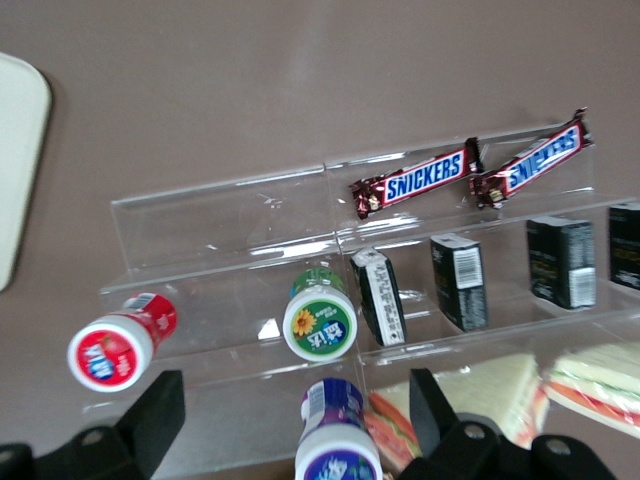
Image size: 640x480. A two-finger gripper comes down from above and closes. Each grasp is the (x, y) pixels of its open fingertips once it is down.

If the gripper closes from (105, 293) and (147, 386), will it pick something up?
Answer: Yes

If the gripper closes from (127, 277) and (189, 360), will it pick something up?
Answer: No

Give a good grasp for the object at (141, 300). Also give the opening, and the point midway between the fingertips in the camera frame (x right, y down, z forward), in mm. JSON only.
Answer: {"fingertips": [[91, 308], [158, 377]], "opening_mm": 78, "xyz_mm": [-162, 84, 312]}

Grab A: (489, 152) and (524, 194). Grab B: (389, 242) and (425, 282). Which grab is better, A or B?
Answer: A

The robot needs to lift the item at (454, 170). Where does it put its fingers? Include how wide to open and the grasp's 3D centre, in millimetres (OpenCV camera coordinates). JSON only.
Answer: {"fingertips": [[459, 135], [476, 215]], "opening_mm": 90, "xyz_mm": [157, -70, 420]}

